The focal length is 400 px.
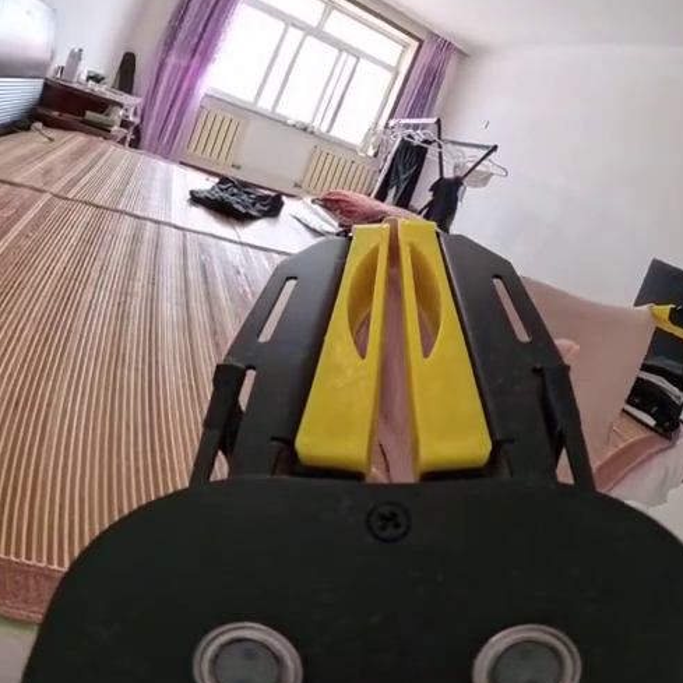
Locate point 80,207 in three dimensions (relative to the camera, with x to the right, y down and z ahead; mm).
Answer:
(-907, -390, 1148)

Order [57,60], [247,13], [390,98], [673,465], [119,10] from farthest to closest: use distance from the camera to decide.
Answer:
[390,98] → [247,13] → [119,10] → [57,60] → [673,465]

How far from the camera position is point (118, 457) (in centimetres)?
56.2

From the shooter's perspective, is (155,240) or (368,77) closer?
(155,240)

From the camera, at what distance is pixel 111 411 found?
2.051 ft

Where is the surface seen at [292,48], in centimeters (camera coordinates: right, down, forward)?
(-75.4, -376.1, 420.5)

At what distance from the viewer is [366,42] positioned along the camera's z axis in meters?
4.412

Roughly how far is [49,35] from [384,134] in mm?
3953

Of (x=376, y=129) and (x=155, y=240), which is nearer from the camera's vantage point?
(x=155, y=240)

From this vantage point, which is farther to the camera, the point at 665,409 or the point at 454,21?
the point at 454,21

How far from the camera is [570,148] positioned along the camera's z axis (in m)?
3.479

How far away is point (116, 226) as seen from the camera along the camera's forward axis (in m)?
1.154

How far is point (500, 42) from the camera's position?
398.3 cm

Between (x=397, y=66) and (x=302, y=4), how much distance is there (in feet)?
5.478

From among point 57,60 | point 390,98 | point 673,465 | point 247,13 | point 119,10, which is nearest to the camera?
point 673,465

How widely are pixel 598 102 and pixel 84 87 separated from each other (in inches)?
192.04

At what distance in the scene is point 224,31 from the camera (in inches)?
145.95

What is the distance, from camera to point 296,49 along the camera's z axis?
13.864 feet

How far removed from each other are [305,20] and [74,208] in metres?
4.766

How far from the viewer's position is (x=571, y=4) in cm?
246.1

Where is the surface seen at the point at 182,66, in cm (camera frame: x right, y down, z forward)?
(-207.6, -316.9, 382.3)

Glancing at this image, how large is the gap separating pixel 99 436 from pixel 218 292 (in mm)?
617

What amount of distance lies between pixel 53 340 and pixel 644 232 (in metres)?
4.162
